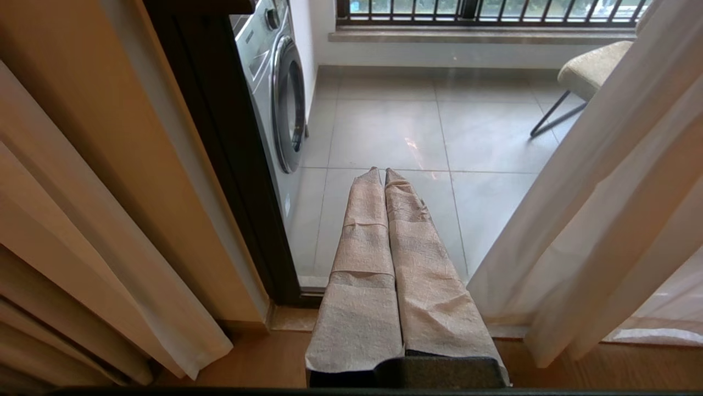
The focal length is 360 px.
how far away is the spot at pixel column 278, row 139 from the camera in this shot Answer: 1134 mm
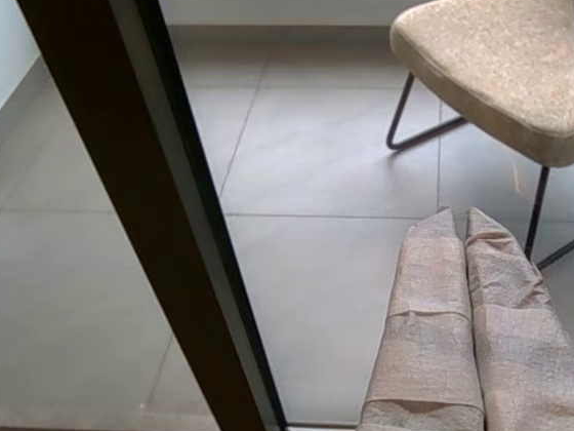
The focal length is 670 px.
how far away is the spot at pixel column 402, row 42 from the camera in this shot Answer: 1555 mm
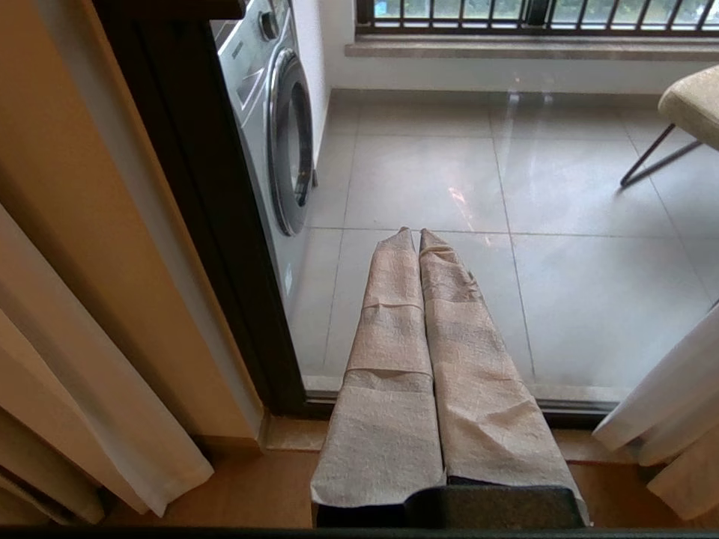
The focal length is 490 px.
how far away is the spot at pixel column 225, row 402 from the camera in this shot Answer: 1022 mm
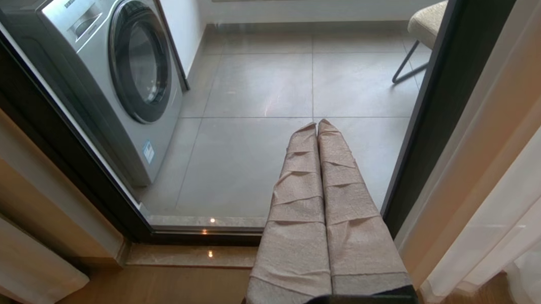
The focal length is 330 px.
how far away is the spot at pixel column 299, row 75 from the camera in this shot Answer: 1893 mm
